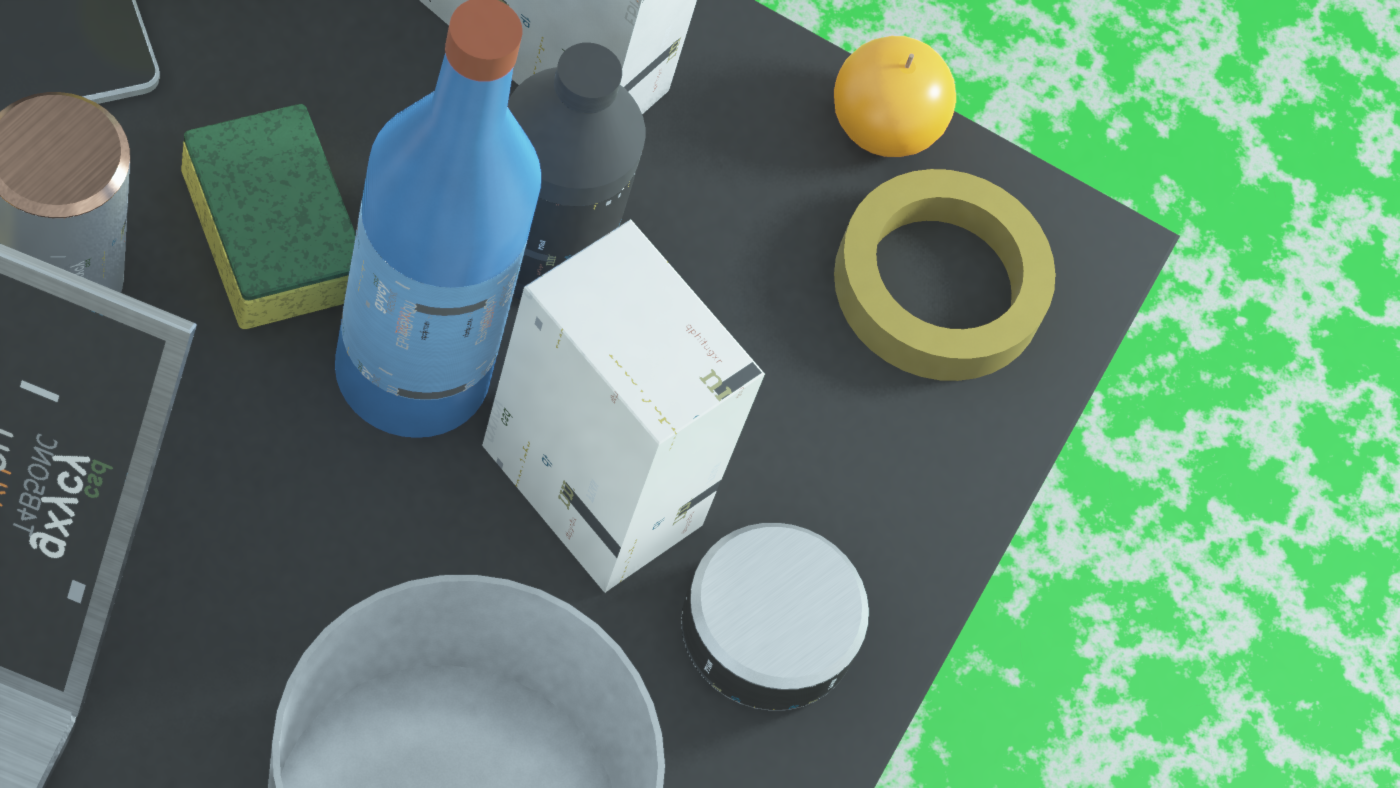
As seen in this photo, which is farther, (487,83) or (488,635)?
(488,635)

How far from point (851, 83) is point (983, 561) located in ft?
0.833

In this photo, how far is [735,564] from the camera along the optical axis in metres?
1.602

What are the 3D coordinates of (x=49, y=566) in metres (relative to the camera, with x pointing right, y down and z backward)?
(-0.285, 0.076, -1.498)

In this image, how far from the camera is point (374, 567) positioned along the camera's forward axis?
160.8 cm

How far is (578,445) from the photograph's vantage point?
1553mm

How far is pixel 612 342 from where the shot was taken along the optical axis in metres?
1.501

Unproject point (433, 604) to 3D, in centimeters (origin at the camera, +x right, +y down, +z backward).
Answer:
(-11.9, 9.4, -152.6)

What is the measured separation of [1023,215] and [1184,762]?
2.416ft

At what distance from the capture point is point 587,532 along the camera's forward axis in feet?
5.246

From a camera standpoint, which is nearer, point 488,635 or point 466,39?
point 466,39

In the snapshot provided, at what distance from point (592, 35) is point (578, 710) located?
333 millimetres

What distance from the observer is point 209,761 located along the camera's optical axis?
1.550m

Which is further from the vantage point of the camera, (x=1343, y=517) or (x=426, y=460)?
(x=1343, y=517)

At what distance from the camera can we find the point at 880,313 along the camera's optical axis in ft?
5.549

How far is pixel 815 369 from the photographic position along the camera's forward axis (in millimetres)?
1698
